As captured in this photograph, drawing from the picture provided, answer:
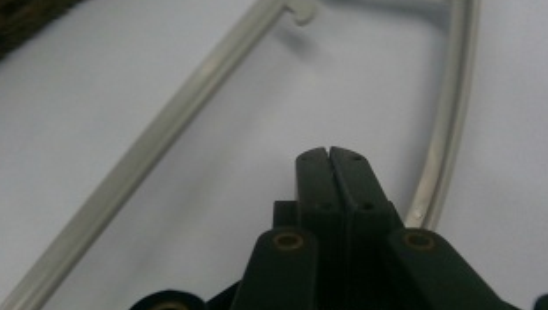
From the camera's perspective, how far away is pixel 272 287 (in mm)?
59

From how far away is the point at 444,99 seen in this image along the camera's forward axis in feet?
0.45

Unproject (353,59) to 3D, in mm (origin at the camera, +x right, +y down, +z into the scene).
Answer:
(31, -37, 148)

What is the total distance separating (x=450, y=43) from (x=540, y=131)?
0.04 metres

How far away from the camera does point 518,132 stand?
0.13m

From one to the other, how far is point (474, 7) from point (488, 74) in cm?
2.6

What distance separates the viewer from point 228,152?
0.15 m

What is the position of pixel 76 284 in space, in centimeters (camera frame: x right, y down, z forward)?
(-7.6, 5.0, 15.0)

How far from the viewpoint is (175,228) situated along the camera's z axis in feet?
0.48

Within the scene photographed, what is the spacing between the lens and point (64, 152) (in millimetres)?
166

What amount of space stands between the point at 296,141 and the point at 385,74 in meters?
0.04

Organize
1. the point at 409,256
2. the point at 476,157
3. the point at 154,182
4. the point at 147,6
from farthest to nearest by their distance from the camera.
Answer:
the point at 147,6 → the point at 154,182 → the point at 476,157 → the point at 409,256

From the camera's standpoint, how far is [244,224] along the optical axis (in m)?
0.14

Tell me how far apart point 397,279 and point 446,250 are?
0.43 inches

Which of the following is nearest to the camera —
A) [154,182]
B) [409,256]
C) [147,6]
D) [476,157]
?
[409,256]

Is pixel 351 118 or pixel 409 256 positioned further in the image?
pixel 351 118

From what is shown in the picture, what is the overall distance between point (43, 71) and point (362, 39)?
14.2 cm

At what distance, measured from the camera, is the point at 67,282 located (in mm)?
151

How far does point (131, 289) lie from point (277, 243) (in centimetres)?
9.7

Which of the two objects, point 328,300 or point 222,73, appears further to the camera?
point 222,73

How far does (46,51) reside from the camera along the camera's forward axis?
0.18 m

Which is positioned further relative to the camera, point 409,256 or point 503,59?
point 503,59

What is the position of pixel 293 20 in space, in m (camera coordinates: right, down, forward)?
(0.008, -0.055, 0.158)
